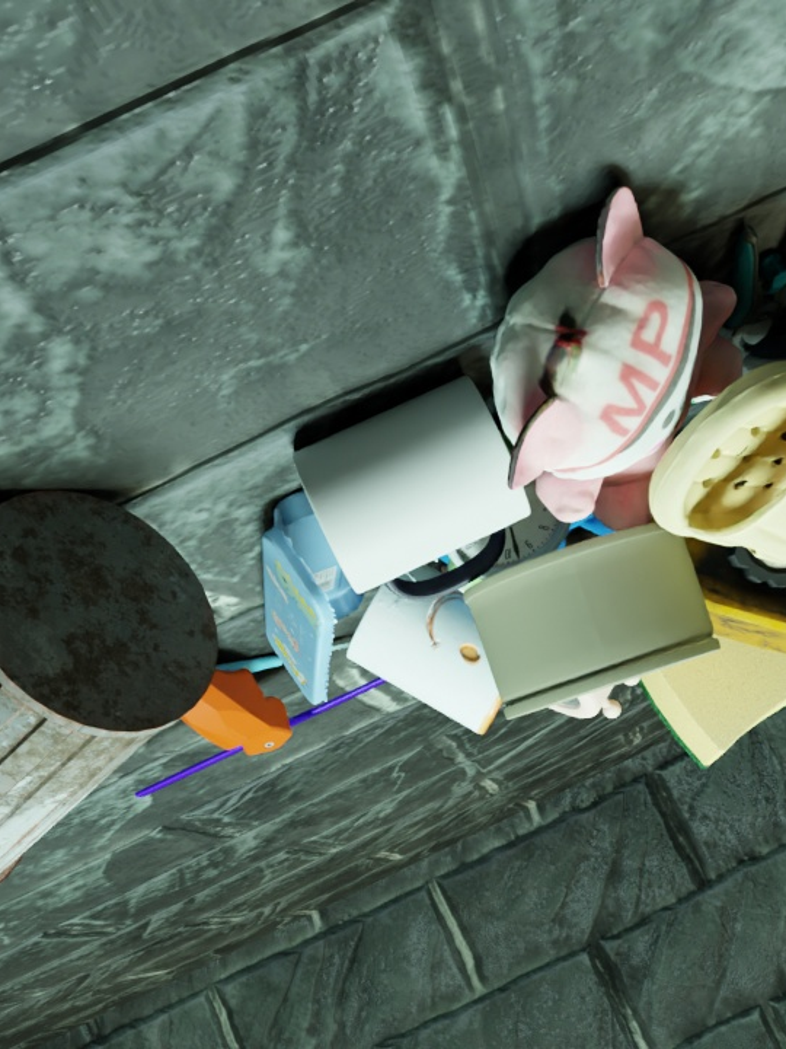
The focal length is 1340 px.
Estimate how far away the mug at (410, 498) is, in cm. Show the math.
Endpoints: (319, 524), (505, 441)
Actual span ≈ 10.5 cm
Apparent span = √((505 - 319)² + (524 - 441)²) = 204 px
Depth = focal length × actual span / apparent span = 1340 × 10.5 / 204 = 69.0 cm
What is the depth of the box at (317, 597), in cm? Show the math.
Endpoints: (295, 491), (319, 704)
Actual span ≈ 13.0 cm
Apparent span = √((319 - 295)² + (704 - 491)²) = 214 px
Depth = focal length × actual span / apparent span = 1340 × 13.0 / 214 = 81.4 cm
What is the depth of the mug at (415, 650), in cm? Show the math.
Endpoints: (358, 622), (502, 703)
Actual span ≈ 11.0 cm
Apparent span = √((502 - 358)² + (703 - 622)²) = 165 px
Depth = focal length × actual span / apparent span = 1340 × 11.0 / 165 = 89.3 cm
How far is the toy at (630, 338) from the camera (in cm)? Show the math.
Endpoints: (663, 246), (512, 488)
Actual span ≈ 14.0 cm
Apparent span = √((663 - 512)² + (488 - 246)²) = 285 px
Depth = focal length × actual span / apparent span = 1340 × 14.0 / 285 = 65.8 cm
